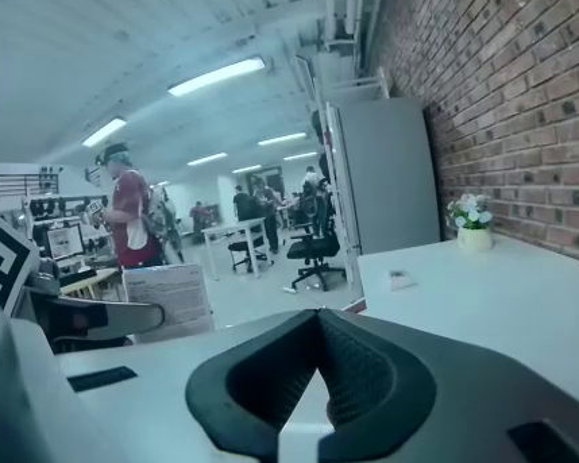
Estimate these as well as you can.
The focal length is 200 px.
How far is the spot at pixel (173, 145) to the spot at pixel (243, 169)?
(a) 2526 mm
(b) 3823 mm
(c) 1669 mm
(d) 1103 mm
(c)
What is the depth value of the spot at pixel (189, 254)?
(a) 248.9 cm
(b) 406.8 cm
(b)
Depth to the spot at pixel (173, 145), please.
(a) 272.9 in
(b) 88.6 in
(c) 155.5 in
(c)
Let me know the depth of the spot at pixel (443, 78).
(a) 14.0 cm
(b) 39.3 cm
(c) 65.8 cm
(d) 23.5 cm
(c)
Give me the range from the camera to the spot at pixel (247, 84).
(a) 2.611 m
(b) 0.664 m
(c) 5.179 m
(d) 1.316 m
(a)
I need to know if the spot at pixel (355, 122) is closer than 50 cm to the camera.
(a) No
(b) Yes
(a)
